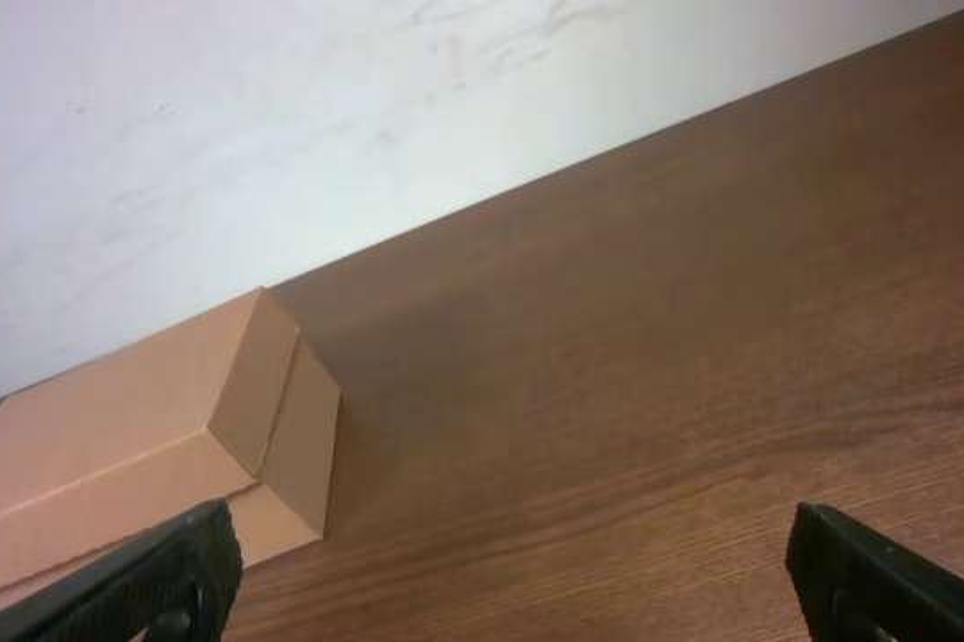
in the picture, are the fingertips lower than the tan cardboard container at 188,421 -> Yes.
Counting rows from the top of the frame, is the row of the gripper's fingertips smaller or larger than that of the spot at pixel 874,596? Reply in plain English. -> The row number is smaller for the gripper's fingertips.
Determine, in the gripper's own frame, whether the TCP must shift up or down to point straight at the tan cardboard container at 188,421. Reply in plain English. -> In the gripper's frame, the vertical direction toward the tan cardboard container at 188,421 is down.
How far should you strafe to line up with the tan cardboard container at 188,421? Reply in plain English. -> The sideways correction needed to align the end effector with the tan cardboard container at 188,421 is 6.2in left.
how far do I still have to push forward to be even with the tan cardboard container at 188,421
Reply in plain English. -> The approach-axis offset between the TCP and the tan cardboard container at 188,421 is 6.2in.
